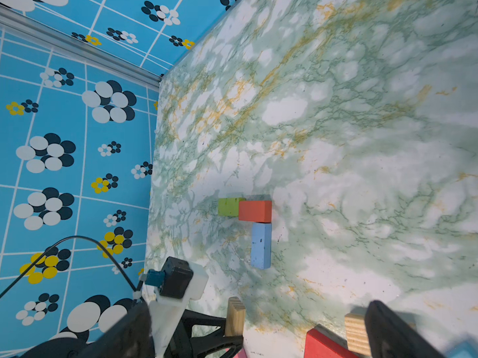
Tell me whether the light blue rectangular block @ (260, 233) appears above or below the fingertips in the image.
In the image, the light blue rectangular block @ (260, 233) is above the fingertips.
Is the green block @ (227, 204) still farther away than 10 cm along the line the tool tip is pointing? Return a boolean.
true
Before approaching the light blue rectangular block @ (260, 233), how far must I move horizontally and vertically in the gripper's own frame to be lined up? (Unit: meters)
Move 0.011 m to the right and 0.102 m down.
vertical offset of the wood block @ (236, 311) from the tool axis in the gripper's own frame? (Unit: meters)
The up/down move of the end effector in its own frame that lines it up with the wood block @ (236, 311) is 0.174 m down.
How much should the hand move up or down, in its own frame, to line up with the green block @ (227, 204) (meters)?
The up/down offset of the green block @ (227, 204) from the tool axis, in the gripper's own frame, is 0.097 m down.
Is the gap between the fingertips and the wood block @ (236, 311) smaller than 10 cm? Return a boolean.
false
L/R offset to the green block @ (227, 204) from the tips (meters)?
From here, 0.042 m to the left.
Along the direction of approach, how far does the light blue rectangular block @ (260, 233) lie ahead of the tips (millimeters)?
188 mm in the pointing direction.
